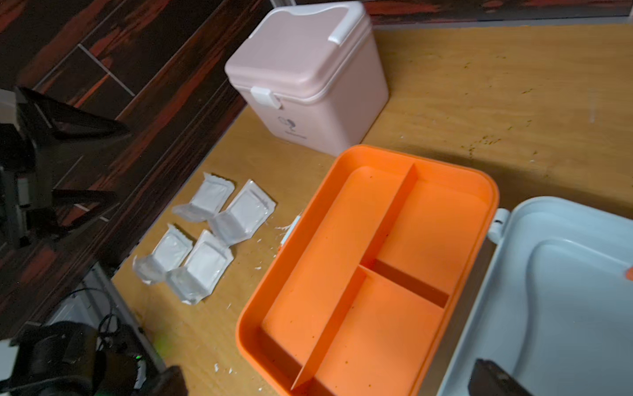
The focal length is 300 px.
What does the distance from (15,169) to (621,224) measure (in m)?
0.44

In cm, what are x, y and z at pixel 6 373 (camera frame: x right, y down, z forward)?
(-33.8, 17.8, 32.6)

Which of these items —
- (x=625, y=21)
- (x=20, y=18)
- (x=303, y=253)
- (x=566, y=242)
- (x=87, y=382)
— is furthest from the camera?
(x=20, y=18)

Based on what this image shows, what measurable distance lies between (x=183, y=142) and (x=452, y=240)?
0.67m

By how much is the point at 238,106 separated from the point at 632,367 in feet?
2.68

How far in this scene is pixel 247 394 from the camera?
1.193ft

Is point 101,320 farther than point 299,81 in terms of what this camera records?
Yes

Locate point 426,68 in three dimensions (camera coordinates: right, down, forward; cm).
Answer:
(19.1, -20.9, 52.0)

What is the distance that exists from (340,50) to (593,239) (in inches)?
12.87

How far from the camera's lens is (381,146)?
0.48 metres

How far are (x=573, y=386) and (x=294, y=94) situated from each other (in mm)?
380

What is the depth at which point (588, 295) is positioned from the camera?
19.7 centimetres

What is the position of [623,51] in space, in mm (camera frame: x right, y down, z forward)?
(394, -175, 377)

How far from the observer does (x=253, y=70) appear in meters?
0.45

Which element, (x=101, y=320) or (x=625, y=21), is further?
(x=101, y=320)

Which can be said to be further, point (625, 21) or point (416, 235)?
point (625, 21)

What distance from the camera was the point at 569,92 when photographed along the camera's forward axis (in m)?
0.38

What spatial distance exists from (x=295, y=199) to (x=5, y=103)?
0.34 meters

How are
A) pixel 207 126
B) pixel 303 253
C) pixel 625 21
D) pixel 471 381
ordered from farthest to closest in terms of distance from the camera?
1. pixel 207 126
2. pixel 625 21
3. pixel 303 253
4. pixel 471 381

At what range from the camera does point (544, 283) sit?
207 millimetres

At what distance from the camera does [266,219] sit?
50.2 centimetres

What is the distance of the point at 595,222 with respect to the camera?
0.21m

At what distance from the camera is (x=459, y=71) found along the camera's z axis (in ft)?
1.59
